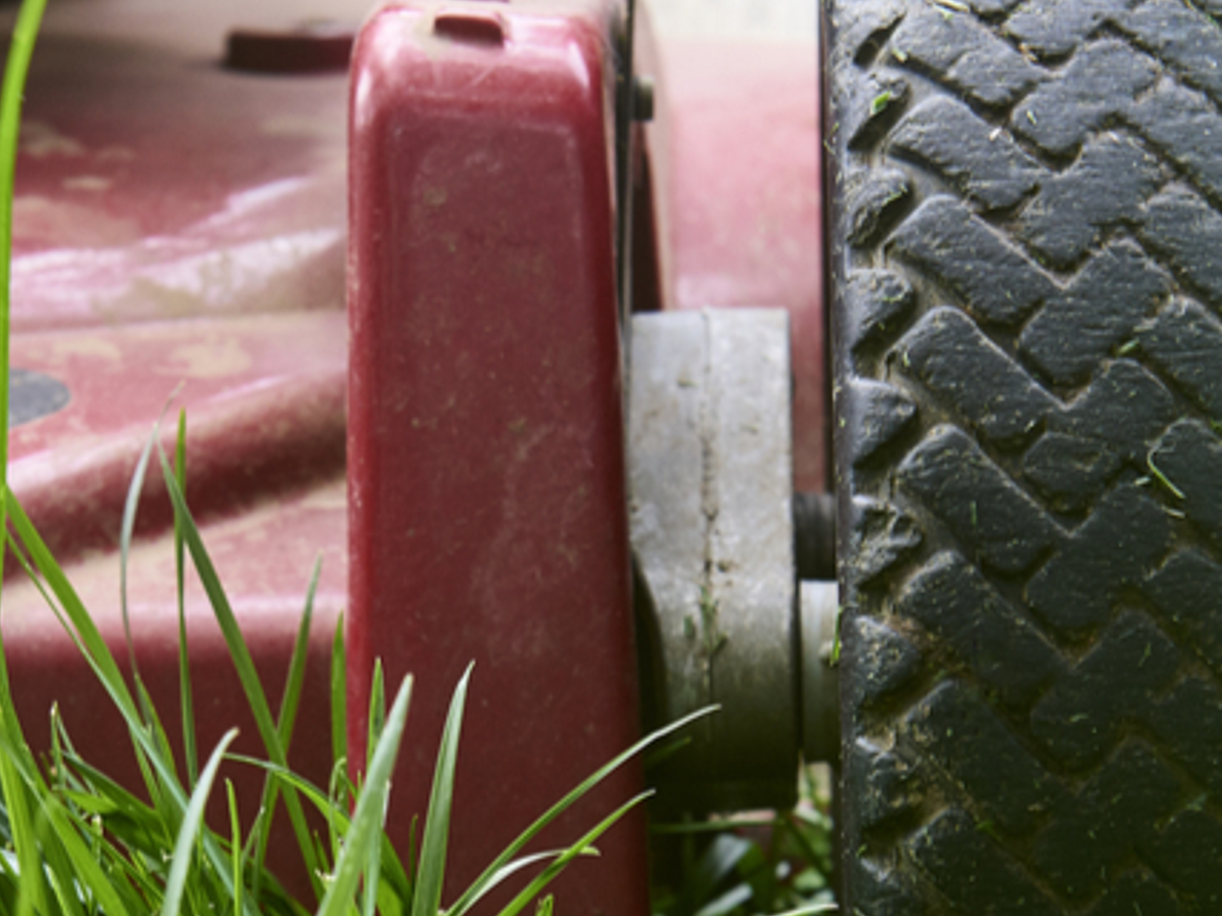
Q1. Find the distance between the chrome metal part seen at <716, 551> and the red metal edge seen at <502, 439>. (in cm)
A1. It comes to 4 cm.

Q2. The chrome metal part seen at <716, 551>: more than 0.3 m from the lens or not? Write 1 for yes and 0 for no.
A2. 1

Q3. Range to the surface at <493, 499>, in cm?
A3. I'd estimate 50 cm.

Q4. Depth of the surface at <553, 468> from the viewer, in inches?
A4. It's 19 in away.

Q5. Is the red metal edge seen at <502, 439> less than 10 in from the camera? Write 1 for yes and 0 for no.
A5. 0

